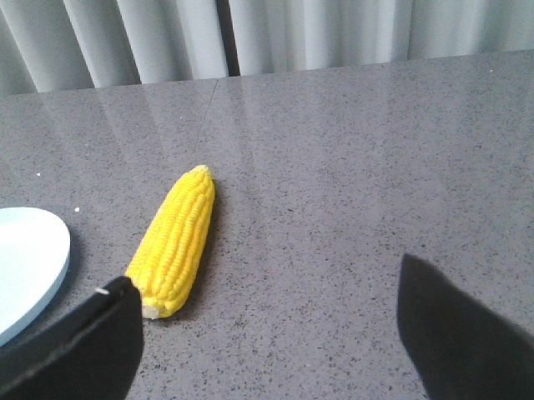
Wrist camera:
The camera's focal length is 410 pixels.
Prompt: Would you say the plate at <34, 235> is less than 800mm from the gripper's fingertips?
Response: yes

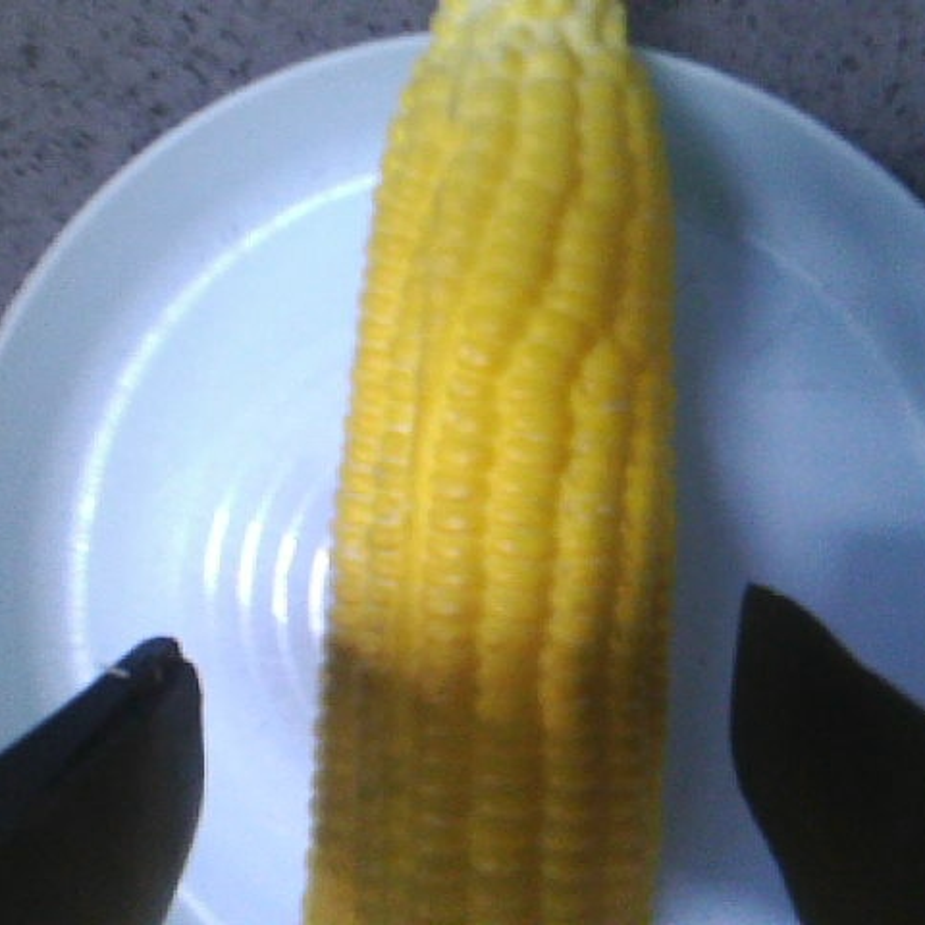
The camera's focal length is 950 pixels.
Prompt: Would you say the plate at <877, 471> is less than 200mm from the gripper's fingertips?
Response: yes

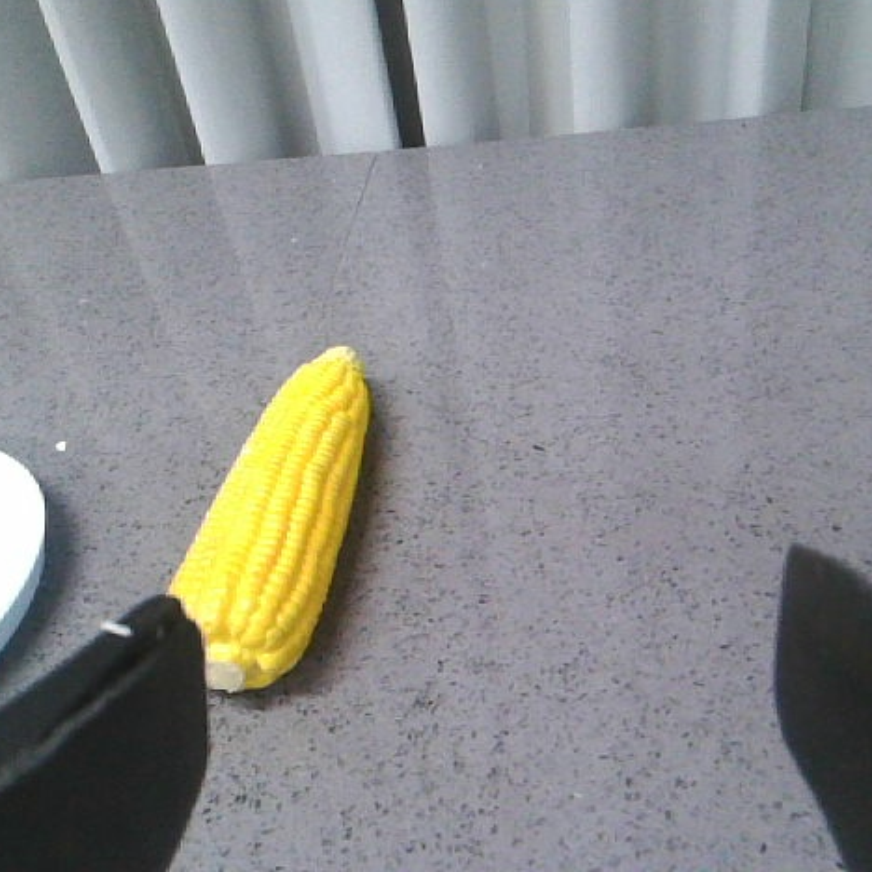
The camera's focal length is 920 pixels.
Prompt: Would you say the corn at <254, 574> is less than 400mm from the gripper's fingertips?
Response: yes

